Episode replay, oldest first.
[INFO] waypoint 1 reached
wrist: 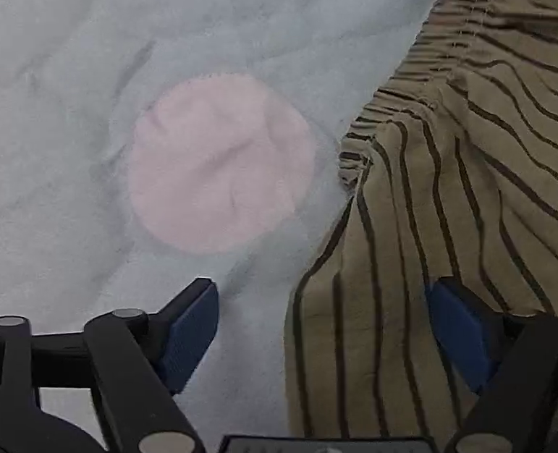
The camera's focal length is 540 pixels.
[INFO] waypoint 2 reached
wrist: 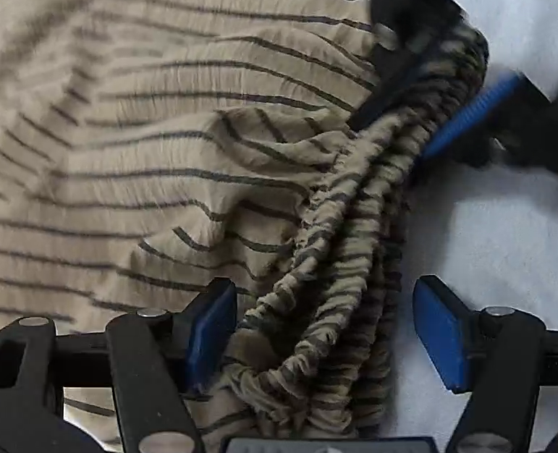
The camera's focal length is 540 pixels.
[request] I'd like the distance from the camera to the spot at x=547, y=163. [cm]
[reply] 11.8
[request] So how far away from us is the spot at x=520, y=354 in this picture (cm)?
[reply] 8.4
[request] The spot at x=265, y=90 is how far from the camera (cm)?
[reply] 18.5
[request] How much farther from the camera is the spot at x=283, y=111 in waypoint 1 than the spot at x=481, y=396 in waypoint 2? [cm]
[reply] 13.4
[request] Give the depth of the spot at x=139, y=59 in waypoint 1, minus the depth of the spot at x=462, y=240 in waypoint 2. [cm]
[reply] 5.7
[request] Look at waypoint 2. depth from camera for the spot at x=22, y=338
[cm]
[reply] 9.0
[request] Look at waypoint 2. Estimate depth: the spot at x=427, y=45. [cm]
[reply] 13.9
